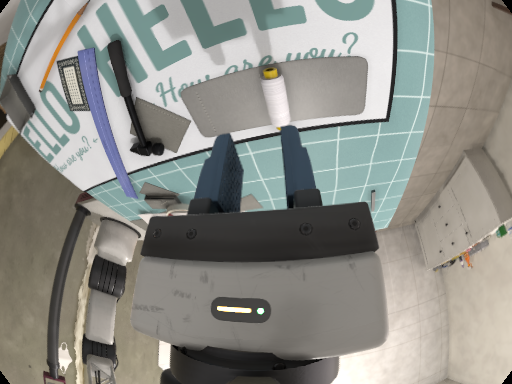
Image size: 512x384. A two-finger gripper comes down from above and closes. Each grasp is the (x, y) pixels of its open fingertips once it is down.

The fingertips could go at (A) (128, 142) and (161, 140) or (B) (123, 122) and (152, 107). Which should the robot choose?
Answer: B

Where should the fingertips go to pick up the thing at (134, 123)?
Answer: [[121, 102], [142, 100]]

